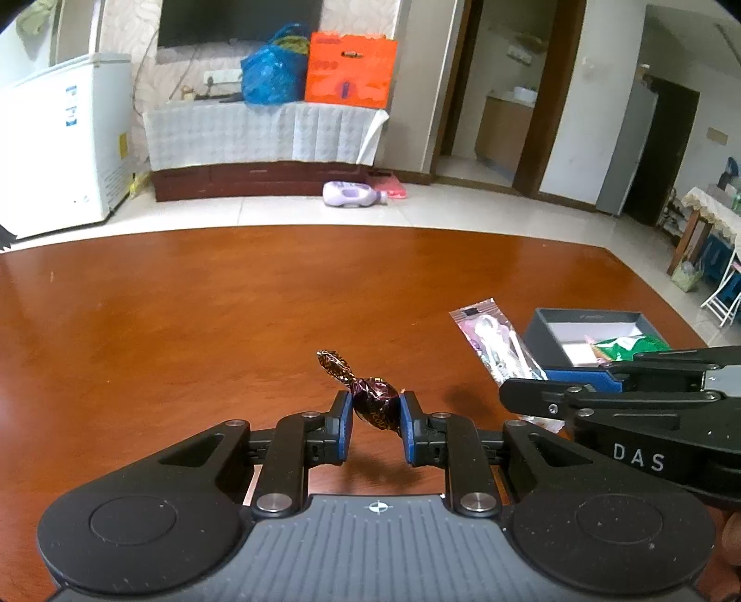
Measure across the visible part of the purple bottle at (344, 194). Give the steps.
Physical size ≈ 35.0 cm
Opposite edges: (322, 193), (383, 196)
Size in the image = √((383 - 322)² + (196 - 193)²) = 61 px
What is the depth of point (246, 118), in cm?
151.0
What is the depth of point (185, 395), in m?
0.232
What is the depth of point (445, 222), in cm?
190.2
